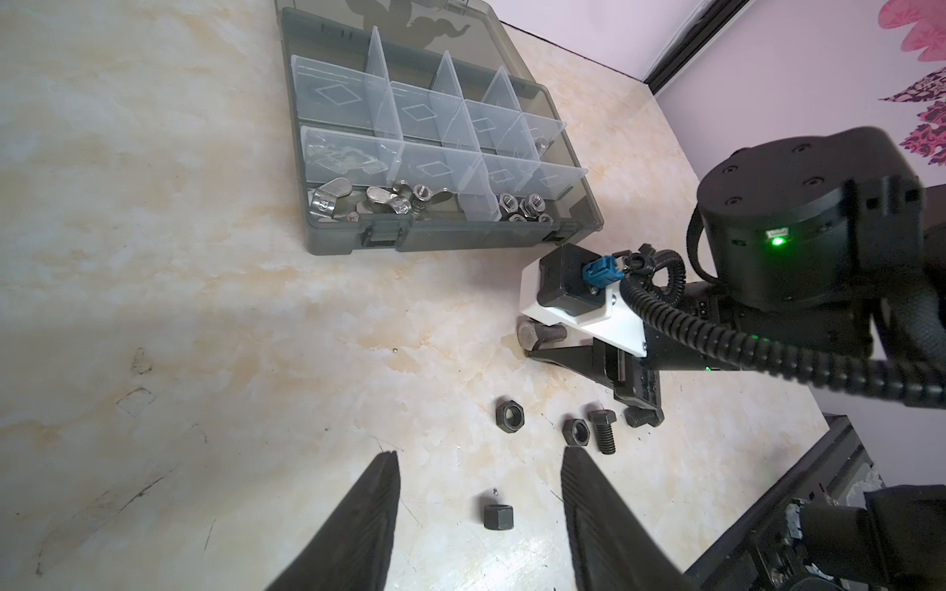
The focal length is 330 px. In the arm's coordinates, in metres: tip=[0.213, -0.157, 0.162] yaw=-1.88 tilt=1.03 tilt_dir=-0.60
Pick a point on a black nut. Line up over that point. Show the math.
Black nut: at (510, 415)
Spot straight below the gripper: (371, 475)
Error right in the picture: about 0.108 m
Error up in the picture: about 0.041 m
Picture right, in the arm's axes = (cos(yaw), sin(yaw)) = (cos(-1.88), sin(-1.88)) = (-0.304, -0.953)
Picture up, in the arm's axes = (-sin(yaw), cos(yaw)) = (0.953, -0.304)
Move = error right * picture right + error up * picture up = 0.108 * (-0.304, -0.953) + 0.041 * (0.953, -0.304) = (0.006, -0.115) m
New position = tip + move = (0.213, -0.157) + (0.006, -0.115) = (0.219, -0.272) m
Length of the move = sqrt(0.006^2 + (-0.115)^2) = 0.115 m
Already lined up (within 0.02 m)? 0.115 >= 0.02, so no
